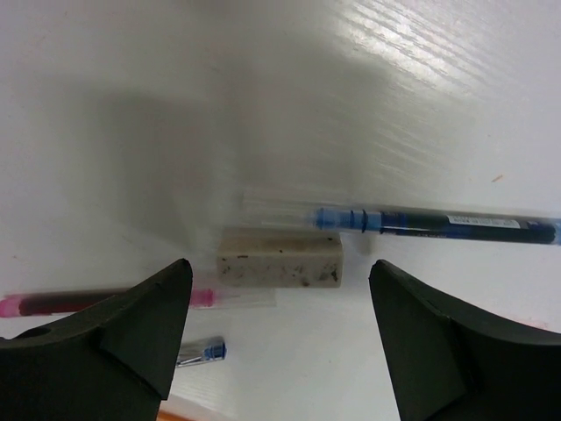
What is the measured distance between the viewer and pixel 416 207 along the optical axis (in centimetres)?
14.1

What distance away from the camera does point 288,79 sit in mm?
115

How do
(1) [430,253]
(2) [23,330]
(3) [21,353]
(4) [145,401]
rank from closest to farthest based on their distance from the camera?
1. (3) [21,353]
2. (4) [145,401]
3. (1) [430,253]
4. (2) [23,330]

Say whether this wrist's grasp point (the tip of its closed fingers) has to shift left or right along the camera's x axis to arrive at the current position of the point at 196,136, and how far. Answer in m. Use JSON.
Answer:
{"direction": "left", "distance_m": 0.030}

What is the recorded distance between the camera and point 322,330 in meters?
0.184

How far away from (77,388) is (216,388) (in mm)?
168

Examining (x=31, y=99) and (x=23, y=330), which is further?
(x=23, y=330)

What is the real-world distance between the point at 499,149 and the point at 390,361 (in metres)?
0.088

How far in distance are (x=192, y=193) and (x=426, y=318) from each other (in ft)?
0.316

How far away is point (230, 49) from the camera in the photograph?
11.0 cm

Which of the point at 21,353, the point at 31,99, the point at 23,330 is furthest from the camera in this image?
the point at 23,330

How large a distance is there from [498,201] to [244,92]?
109mm

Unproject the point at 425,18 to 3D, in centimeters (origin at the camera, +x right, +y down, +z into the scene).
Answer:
(4.3, -6.0, 10.5)

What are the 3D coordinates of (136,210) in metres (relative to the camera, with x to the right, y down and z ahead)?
(-0.063, -0.002, 0.144)

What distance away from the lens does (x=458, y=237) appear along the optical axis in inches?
5.55

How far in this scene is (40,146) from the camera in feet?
0.422

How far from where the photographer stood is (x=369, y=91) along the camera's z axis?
11.7 centimetres

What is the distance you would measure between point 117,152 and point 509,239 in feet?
0.525

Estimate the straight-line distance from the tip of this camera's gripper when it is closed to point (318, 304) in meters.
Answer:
0.039

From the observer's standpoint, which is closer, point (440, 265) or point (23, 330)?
point (440, 265)

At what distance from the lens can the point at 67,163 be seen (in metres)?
0.133

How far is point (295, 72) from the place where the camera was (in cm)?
11.4

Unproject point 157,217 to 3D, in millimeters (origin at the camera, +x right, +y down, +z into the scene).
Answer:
(-55, 1, 146)

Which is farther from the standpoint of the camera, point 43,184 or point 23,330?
point 23,330

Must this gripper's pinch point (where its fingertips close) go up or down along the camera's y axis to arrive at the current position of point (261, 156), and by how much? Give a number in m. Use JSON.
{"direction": "up", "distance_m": 0.043}

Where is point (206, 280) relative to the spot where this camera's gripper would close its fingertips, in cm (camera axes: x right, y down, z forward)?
(-3.6, 1.0, 1.6)

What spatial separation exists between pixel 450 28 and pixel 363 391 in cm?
20.3
